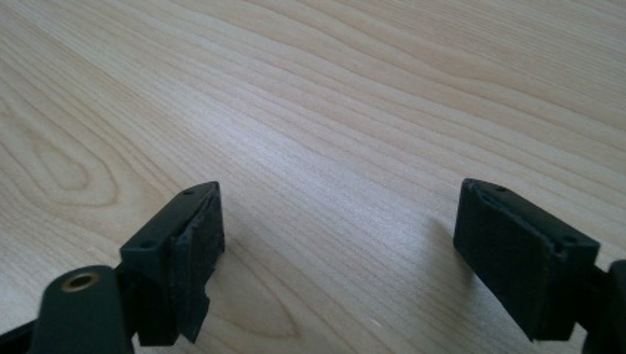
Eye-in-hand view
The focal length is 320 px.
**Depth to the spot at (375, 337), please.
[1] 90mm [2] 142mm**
[1]

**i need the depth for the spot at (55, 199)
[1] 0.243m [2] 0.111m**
[2]

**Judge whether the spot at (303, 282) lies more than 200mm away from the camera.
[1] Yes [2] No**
[2]

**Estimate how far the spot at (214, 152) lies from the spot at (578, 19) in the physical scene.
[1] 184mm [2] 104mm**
[1]

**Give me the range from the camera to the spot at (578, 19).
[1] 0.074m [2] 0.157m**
[2]

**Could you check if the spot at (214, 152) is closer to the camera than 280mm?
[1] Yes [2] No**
[1]

